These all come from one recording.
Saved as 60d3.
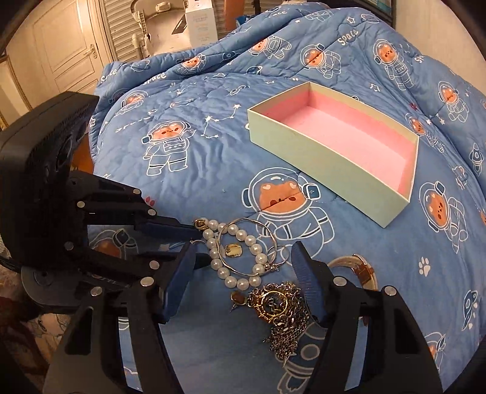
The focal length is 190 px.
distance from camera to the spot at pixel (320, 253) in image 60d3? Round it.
Somewhere near 14 cm.
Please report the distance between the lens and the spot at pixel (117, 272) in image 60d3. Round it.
Somewhere near 8 cm.
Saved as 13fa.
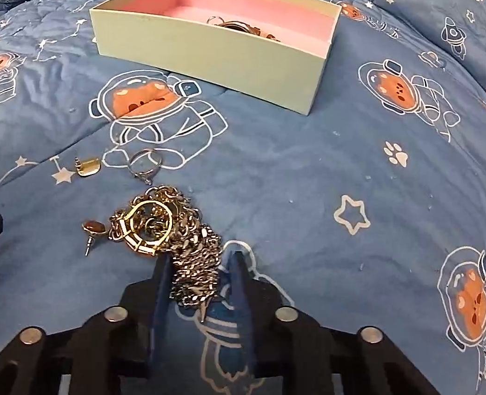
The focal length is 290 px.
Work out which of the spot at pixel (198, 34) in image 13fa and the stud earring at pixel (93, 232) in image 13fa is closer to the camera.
I'd say the stud earring at pixel (93, 232) in image 13fa.
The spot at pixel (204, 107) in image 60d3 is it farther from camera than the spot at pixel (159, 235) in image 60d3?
Yep.
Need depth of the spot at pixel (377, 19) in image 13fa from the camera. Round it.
It's 37 cm away.
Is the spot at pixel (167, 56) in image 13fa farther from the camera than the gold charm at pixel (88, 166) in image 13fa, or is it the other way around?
The spot at pixel (167, 56) in image 13fa sits farther back.
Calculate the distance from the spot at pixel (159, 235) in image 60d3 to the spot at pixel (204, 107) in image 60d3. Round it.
Close to 26 cm.
